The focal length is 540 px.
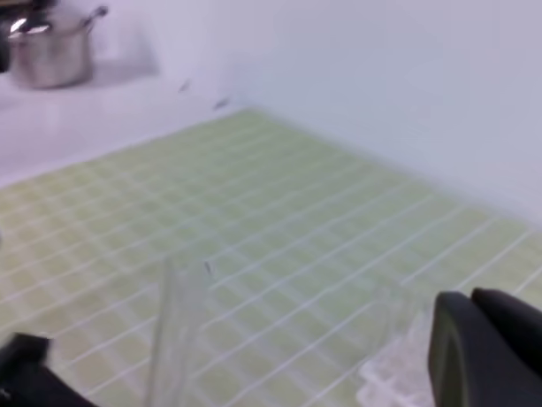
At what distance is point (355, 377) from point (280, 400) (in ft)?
0.249

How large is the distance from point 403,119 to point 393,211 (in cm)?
16.8

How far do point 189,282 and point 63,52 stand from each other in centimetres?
81.0

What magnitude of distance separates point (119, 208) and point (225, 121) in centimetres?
35.3

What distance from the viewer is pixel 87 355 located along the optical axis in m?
0.519

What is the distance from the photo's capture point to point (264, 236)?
0.705m

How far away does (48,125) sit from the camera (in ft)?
3.378

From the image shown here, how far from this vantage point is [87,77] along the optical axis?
1.279m

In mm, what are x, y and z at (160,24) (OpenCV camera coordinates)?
(-256, -413, 1261)

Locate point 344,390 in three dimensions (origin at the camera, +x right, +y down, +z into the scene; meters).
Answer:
(0.067, 0.171, 0.489)

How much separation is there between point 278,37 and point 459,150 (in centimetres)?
39.8

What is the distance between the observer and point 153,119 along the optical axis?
41.79 inches

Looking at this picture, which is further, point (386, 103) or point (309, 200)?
point (386, 103)

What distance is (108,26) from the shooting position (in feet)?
4.742

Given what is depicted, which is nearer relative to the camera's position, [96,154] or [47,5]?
[96,154]

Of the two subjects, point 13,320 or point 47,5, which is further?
point 47,5

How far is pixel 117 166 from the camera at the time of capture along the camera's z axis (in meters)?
0.874

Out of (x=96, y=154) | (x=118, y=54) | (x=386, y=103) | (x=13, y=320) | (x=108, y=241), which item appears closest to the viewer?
(x=13, y=320)

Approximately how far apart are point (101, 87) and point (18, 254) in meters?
0.658

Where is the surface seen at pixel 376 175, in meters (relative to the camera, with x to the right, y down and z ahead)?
(0.167, -0.044, 0.858)

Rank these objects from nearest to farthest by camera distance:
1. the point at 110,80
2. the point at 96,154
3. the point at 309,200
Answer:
1. the point at 309,200
2. the point at 96,154
3. the point at 110,80

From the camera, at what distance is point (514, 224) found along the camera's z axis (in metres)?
0.741

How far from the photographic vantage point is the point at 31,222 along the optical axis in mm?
724
